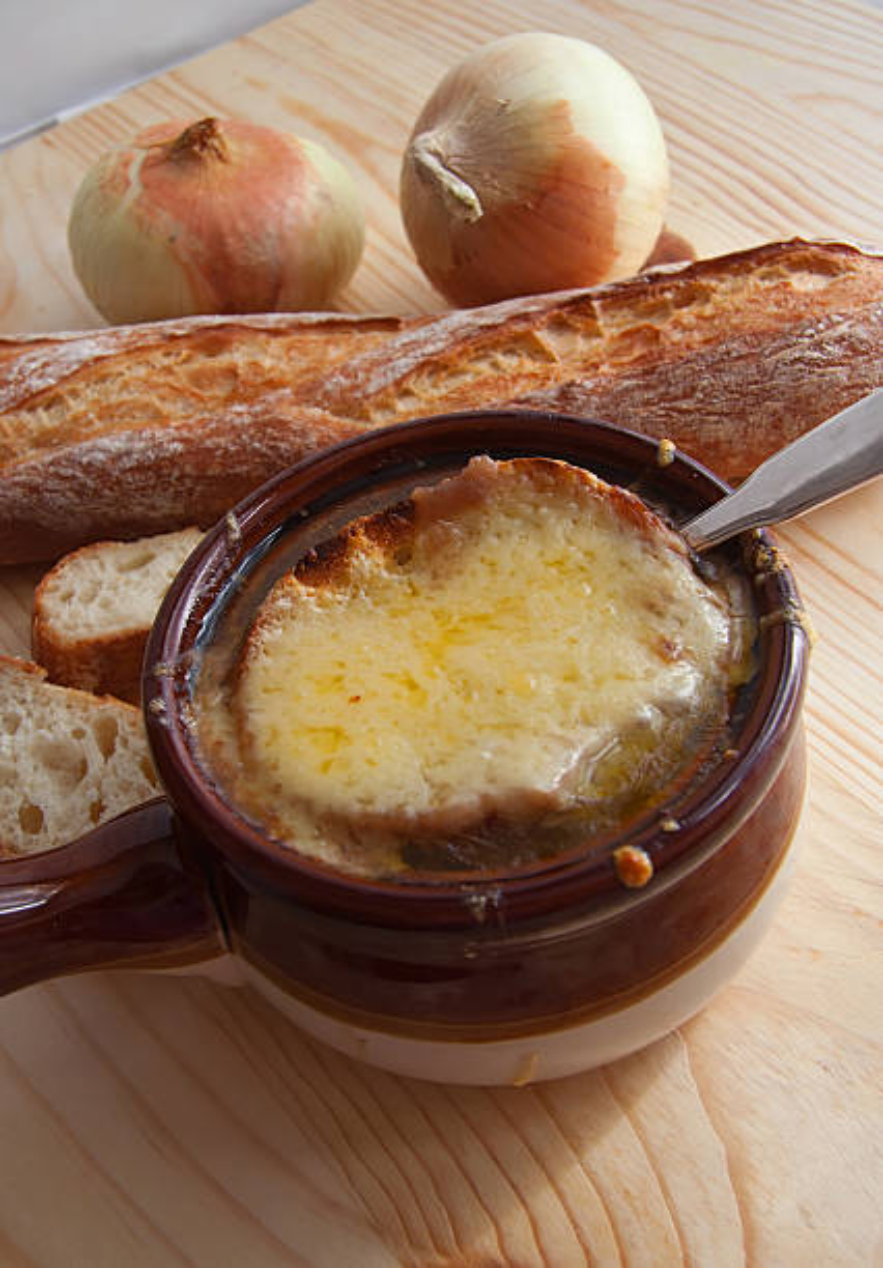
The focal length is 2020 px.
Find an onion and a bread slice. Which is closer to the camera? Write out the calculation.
Onion: at (214, 222), depth ≈ 52.6 cm
Bread slice: at (479, 661), depth ≈ 36.1 cm
Depths: 36.1 < 52.6
Answer: bread slice
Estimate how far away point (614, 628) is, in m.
0.363
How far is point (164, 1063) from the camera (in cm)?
41.1
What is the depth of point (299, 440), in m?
0.490
